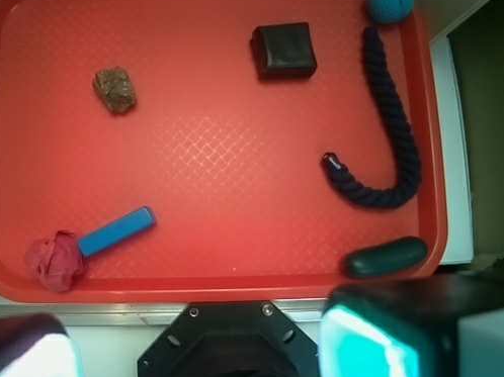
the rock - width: 3.2 centimetres
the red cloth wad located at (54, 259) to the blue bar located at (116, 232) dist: 5.3 centimetres
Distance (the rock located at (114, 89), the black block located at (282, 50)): 14.8 centimetres
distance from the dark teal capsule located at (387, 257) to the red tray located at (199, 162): 17.9 centimetres
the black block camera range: 28.0 centimetres
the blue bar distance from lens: 27.1 centimetres
